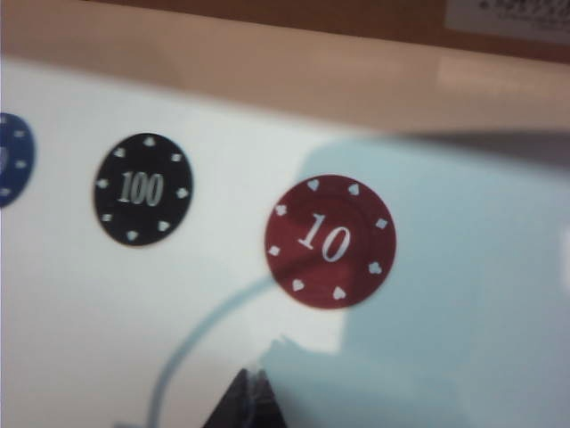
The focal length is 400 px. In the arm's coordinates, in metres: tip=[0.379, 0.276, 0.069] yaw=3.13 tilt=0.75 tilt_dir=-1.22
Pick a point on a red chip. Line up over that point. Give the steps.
Red chip: at (331, 231)
Spot straight below the gripper: (285, 351)
Gap right in the picture ≈ 0.014 m
Gap up in the picture ≈ 0.034 m
Picture right, in the arm's axes = (cos(yaw), sin(yaw)) = (cos(3.13), sin(3.13)) = (-1.000, 0.012)
Picture up, in the arm's axes = (-sin(yaw), cos(yaw)) = (-0.012, -1.000)
Move = gap right * picture right + gap up * picture up = 0.014 * (-1.000, 0.012) + 0.034 * (-0.012, -1.000) = (-0.014, -0.034) m
Target = tip + move = (0.379, 0.276) + (-0.014, -0.034) = (0.365, 0.242) m
Distance to move = sqrt((-0.014)^2 + (-0.034)^2) = 0.037 m
Lined up before moving (within 0.02 m)? 0.037 >= 0.02, so no
